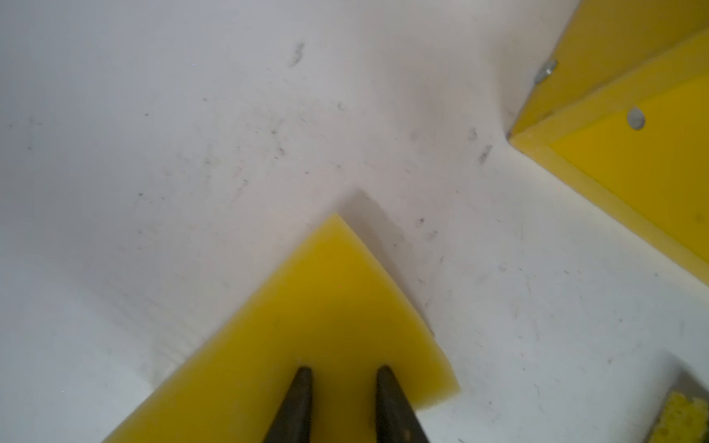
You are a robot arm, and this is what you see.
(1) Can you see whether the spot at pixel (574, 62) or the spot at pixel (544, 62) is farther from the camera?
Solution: the spot at pixel (544, 62)
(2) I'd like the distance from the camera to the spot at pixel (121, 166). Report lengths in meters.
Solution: 0.112 metres
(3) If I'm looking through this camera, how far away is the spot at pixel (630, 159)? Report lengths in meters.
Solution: 0.132 metres
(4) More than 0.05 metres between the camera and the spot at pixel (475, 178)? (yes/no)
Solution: yes
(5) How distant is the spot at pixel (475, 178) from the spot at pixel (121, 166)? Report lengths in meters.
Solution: 0.157 metres
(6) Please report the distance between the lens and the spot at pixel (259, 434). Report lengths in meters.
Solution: 0.087 metres
